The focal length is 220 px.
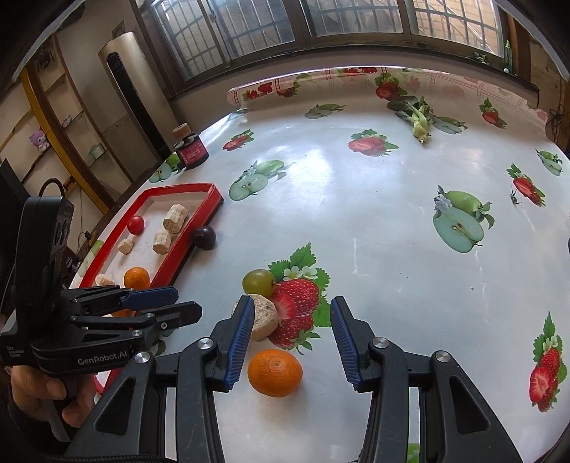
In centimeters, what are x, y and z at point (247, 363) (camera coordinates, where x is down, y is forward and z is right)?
(9.3, 15.3, -3.5)

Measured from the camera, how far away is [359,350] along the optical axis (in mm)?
74

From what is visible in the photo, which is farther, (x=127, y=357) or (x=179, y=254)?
(x=179, y=254)

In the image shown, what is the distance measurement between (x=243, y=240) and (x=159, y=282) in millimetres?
103

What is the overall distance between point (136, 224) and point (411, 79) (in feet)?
2.067

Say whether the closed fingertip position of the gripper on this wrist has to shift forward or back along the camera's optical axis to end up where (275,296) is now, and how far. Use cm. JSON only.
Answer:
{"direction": "forward", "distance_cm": 5.5}

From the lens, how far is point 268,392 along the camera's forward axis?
118 mm

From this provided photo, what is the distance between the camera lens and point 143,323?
11.4cm

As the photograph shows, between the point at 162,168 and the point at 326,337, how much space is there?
1.549 ft

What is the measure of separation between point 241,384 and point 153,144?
2.079 m

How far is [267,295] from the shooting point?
0.173 metres

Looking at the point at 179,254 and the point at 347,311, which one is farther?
the point at 179,254

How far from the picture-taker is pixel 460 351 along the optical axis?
0.112 meters

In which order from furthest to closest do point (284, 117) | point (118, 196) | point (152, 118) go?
point (118, 196) > point (152, 118) > point (284, 117)

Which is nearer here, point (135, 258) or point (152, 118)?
point (135, 258)

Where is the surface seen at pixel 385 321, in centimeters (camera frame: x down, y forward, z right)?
(5.7, 14.7, 7.1)

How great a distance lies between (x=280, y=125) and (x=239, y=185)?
0.658 feet

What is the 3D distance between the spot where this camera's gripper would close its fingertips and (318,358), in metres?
0.052

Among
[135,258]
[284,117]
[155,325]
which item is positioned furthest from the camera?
[284,117]

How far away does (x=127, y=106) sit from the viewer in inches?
46.31

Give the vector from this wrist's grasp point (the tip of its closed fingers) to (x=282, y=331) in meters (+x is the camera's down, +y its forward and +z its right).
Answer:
(0.031, 0.035, -0.008)

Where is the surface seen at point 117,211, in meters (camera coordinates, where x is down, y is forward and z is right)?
(-0.297, 1.464, -1.514)

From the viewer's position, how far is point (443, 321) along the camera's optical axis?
131 millimetres

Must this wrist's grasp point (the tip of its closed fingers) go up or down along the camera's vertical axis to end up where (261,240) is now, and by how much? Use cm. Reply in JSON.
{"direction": "up", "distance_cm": 4.1}

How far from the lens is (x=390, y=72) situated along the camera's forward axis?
31.2cm

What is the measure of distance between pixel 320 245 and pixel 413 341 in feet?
0.387

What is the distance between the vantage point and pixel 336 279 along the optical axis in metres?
0.179
